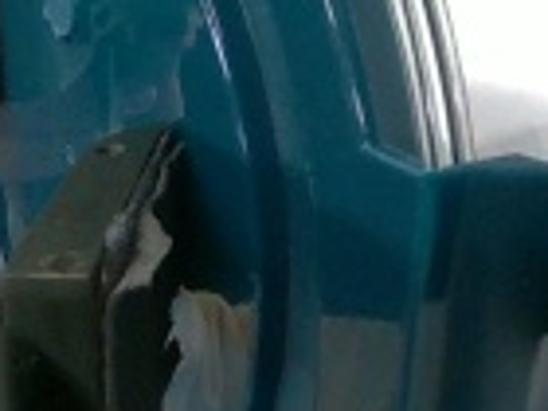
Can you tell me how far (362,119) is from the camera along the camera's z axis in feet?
0.24

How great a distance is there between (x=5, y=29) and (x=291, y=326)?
0.10 metres

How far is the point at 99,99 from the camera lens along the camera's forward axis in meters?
0.12

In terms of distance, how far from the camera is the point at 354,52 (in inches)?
2.90

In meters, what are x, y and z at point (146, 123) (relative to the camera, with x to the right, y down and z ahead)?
(-0.015, -0.010, 0.102)

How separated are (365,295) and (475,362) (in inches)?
0.45

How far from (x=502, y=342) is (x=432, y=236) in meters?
0.01

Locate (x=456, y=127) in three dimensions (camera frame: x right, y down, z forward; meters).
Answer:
(0.017, -0.007, 0.079)

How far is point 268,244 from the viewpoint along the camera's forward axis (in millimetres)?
87

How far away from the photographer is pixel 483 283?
0.07 m

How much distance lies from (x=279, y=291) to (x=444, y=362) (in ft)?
0.07

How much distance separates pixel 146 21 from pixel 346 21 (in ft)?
0.11

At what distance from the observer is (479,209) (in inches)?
2.83

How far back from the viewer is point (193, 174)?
0.10 metres

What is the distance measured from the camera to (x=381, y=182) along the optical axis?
73 mm

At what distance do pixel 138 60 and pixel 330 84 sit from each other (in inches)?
1.41

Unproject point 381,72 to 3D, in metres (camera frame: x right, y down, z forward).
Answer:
(0.010, -0.012, 0.074)

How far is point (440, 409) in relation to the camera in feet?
0.26
